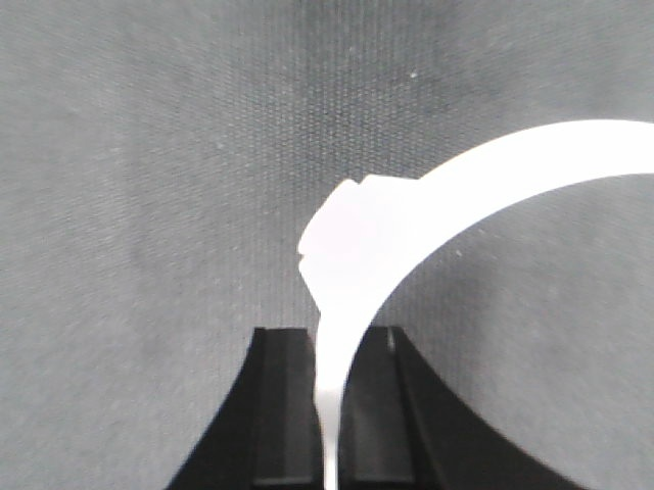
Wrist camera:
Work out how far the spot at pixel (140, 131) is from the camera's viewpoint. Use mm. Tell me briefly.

Approximately 185 mm.

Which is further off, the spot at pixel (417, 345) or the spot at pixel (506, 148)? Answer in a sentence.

The spot at pixel (417, 345) sits farther back.

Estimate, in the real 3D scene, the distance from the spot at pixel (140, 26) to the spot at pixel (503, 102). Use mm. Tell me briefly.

Somewhere around 130 mm.

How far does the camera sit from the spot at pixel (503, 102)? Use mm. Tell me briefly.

Estimated at 179 mm.

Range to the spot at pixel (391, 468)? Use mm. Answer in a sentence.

I'd estimate 79 mm.

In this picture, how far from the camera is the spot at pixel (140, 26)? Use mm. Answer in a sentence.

It's about 180 mm away.

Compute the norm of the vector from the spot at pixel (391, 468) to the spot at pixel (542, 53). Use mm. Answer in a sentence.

That's roughly 153 mm.

